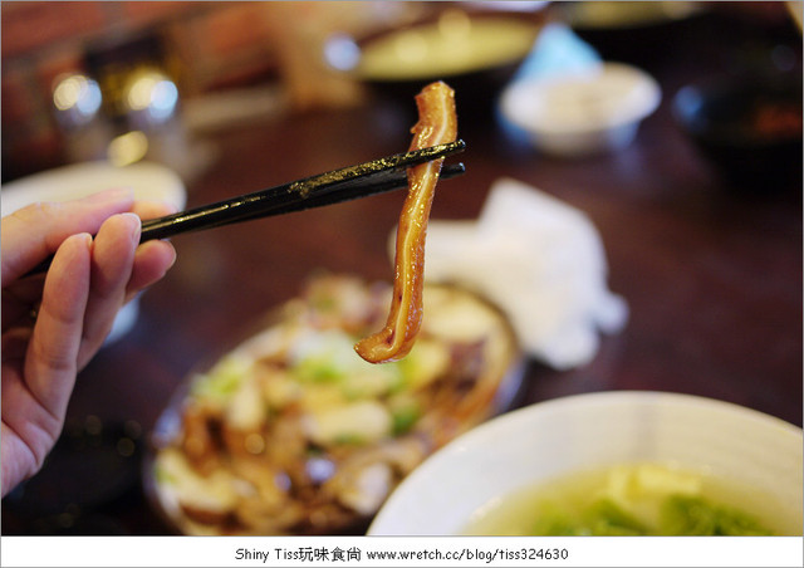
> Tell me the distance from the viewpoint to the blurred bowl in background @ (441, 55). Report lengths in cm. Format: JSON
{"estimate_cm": 103}
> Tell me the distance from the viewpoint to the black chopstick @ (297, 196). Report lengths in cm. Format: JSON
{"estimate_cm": 42}
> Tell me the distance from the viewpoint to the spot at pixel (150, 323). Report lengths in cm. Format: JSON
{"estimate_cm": 73}
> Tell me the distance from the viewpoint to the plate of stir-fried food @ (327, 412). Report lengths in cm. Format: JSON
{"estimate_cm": 60}
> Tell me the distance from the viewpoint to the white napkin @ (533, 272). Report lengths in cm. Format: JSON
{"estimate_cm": 63}
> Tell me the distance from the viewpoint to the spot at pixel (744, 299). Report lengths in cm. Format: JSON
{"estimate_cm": 62}
